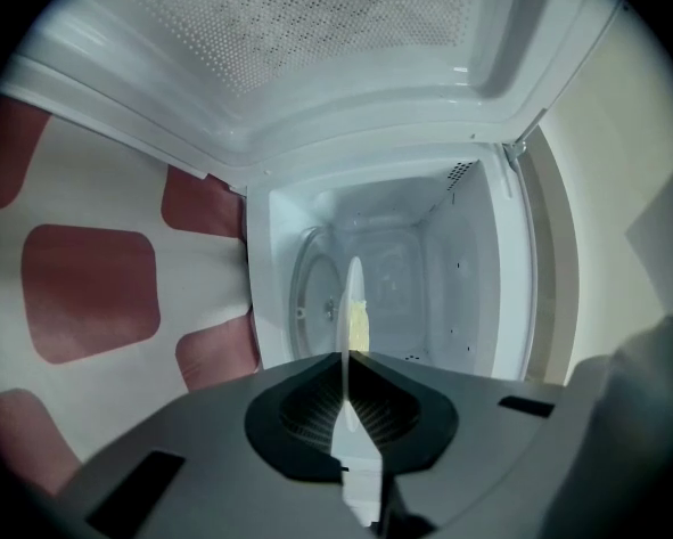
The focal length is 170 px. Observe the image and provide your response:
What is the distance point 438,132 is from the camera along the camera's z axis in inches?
3.21

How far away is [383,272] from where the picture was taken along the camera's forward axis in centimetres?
36.4

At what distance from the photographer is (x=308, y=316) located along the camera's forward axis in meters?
0.185

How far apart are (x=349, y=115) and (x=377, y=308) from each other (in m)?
0.348

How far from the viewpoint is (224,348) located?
13.1cm

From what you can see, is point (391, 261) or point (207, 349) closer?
point (207, 349)

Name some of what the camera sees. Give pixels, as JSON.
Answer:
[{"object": "food", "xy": [361, 326]}, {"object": "plate", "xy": [354, 295]}]

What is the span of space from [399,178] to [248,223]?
13.9 cm

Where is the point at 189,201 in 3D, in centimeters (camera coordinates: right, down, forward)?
(-11.7, -5.4, 10.7)

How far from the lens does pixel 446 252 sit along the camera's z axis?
9.01 inches

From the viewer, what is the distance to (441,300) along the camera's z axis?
273mm

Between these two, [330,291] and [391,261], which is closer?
[330,291]

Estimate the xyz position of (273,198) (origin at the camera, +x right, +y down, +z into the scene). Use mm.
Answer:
(-56, -63, 143)

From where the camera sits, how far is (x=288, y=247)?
0.538ft

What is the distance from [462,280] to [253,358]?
25.6cm

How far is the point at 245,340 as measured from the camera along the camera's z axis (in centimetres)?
15.4

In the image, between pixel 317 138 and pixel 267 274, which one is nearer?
pixel 317 138

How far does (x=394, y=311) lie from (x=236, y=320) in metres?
0.309
